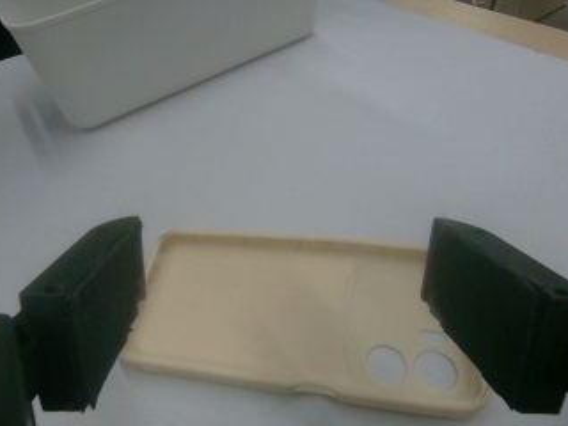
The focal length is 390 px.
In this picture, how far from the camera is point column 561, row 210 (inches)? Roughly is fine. 9
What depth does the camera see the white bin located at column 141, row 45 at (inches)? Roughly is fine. 12
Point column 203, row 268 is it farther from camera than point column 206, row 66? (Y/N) N.
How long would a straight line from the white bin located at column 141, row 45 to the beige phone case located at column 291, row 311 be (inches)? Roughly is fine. 10
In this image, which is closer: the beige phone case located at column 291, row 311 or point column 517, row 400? point column 517, row 400
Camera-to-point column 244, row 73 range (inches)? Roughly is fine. 14
